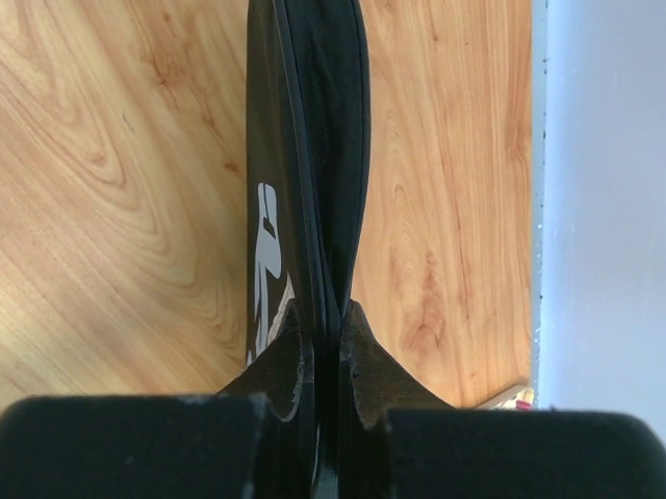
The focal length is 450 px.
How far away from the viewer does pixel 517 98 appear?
0.387 m

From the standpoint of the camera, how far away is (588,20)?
0.345 m

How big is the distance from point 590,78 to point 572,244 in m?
0.179

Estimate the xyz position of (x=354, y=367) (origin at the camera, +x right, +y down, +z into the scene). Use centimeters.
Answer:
(0.4, 2.3, 8.9)

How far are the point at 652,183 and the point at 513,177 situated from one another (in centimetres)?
11.1

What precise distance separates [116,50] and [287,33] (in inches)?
6.80

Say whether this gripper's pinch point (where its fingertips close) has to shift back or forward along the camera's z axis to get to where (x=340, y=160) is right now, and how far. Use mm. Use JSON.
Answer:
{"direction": "back", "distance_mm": 36}

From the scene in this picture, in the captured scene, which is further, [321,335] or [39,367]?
[39,367]

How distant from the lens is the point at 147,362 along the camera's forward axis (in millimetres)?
327

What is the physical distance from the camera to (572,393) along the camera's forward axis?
0.606 m

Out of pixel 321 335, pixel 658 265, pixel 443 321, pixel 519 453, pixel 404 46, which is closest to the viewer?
pixel 519 453

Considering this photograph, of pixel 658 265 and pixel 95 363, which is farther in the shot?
pixel 658 265

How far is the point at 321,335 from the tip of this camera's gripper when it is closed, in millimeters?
44

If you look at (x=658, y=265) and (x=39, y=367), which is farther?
(x=658, y=265)

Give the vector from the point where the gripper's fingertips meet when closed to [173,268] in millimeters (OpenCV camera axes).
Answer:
(-107, -6, 156)

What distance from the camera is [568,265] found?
49.5 cm

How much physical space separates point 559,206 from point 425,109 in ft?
0.689

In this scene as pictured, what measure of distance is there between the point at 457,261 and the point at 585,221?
0.441 feet

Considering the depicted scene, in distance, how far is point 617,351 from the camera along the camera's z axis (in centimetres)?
49.3

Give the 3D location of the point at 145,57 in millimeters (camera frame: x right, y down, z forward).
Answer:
(-102, -104, 243)

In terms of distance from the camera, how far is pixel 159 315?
31.4 centimetres

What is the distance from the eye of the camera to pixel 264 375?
3.28 inches

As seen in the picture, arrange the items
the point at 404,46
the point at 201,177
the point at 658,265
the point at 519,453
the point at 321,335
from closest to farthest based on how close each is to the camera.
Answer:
1. the point at 519,453
2. the point at 321,335
3. the point at 201,177
4. the point at 404,46
5. the point at 658,265

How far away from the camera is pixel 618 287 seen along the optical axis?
449mm

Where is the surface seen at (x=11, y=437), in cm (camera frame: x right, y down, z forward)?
(-2.3, 1.3, 3.1)

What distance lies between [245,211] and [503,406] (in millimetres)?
494

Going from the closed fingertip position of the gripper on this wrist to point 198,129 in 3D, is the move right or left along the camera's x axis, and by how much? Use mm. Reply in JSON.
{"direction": "left", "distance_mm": 80}
